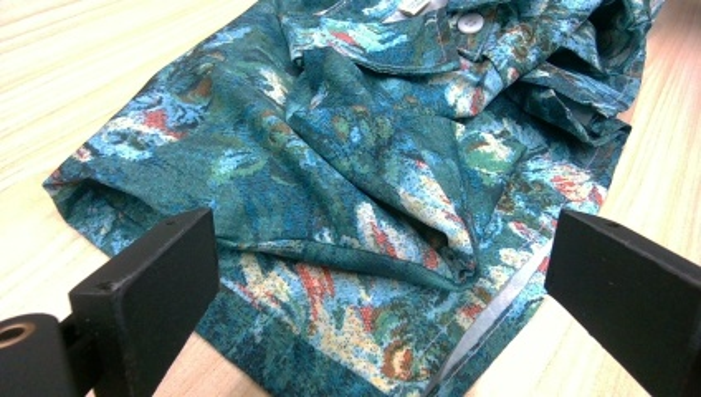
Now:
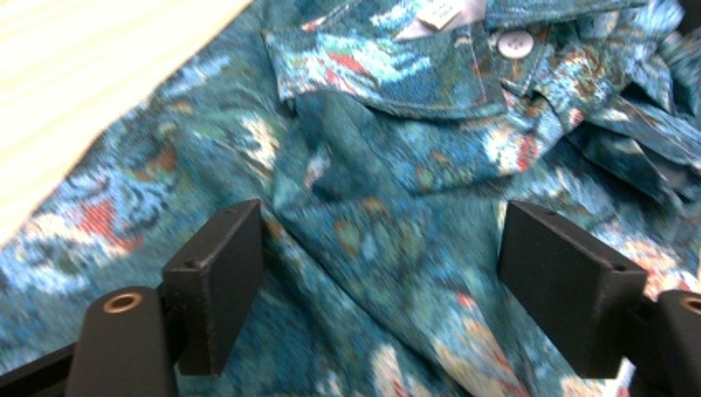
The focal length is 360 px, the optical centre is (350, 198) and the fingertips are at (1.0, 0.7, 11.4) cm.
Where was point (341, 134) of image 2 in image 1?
[336, 71]
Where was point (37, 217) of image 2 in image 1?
[114, 119]
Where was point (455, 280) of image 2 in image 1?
[413, 152]
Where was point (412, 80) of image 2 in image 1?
[392, 50]
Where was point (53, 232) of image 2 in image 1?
[126, 126]
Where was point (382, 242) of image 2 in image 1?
[364, 132]
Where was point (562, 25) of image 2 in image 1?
[506, 8]
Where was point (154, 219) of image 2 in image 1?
[194, 123]
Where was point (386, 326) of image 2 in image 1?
[365, 190]
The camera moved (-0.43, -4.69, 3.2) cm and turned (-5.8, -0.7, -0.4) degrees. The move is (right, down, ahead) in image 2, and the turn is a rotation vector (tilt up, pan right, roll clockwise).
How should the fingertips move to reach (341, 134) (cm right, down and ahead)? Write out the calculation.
Same point in image 1: (336, 71)
Lens distortion: small
With the camera's turn undone = (336, 71) rotated by (5.8, 0.7, 0.4) degrees = (341, 28)
Disparity in y = 28 - 134 = -106 px
Pixels from centre = 28 - 198 = -170 px
Depth = (focal length * move down - pixels from centre * move ahead) / disparity = (360 * (-4.69) - (-170) * 3.2) / (-106) = (-1688.4 - (-544)) / (-106) = -1144.4 / (-106) = 10.8 cm
Right of the camera = (x - centre x) * depth / focal length = (341 - 350) * 10.8 / 360 = -0.3 cm
Down from the camera = (y - centre y) * depth / focal length = (134 - 198) * 10.8 / 360 = -1.9 cm
Offset = (right, down, depth) - fingertips = (-0.3, -1.9, 10.8) - (1.0, 0.7, 11.4) = (-1.3, -2.6, -0.6) cm
Would the fingertips close on that exact spot? no
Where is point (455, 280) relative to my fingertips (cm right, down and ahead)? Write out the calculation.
Same point in image 1: (413, 152)
Lens distortion: small
With the camera's turn undone = (413, 152) rotated by (5.8, 0.7, 0.4) degrees = (419, 115)
Disparity in y = 115 - 280 = -165 px
Pixels from centre = 115 - 198 = -83 px
Depth = (focal length * move down - pixels from centre * move ahead) / disparity = (360 * (-4.69) - (-83) * 3.2) / (-165) = (-1688.4 - (-265.6)) / (-165) = -1422.8 / (-165) = 8.6 cm
Right of the camera = (x - centre x) * depth / focal length = (455 - 350) * 8.6 / 360 = 2.5 cm
Down from the camera = (y - centre y) * depth / focal length = (280 - 198) * 8.6 / 360 = 2.0 cm
Offset = (right, down, depth) - fingertips = (2.5, 2.0, 8.6) - (1.0, 0.7, 11.4) = (1.5, 1.3, -2.8) cm
Would the fingertips close on that exact spot? maybe
